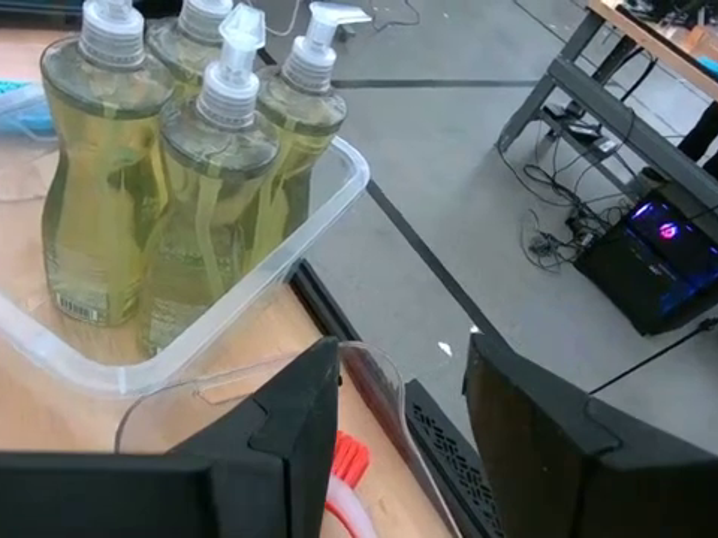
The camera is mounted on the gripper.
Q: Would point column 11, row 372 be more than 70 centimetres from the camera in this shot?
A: nope
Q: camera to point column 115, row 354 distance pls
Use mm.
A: 354 millimetres
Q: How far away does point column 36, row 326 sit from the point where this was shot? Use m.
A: 0.200 metres
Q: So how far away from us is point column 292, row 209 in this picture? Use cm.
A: 32.7 centimetres
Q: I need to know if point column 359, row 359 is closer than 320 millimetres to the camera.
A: nope
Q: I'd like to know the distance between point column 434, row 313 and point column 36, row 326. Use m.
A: 1.601 metres
